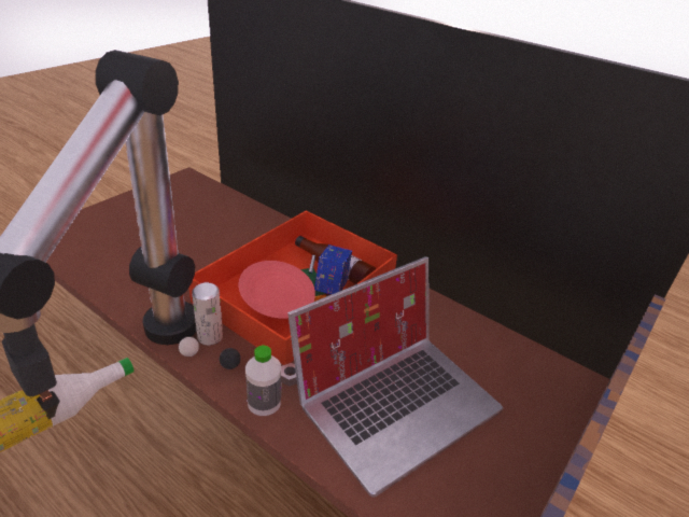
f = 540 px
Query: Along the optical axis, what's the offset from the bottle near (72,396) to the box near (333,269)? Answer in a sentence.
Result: It's 338mm deeper.
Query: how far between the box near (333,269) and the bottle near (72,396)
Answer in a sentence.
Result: My estimate is 578mm.
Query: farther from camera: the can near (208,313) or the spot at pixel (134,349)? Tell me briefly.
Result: The spot at pixel (134,349), by depth.
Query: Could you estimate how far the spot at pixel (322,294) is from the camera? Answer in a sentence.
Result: I'd estimate 1260mm.
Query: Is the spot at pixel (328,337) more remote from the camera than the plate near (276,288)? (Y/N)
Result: N
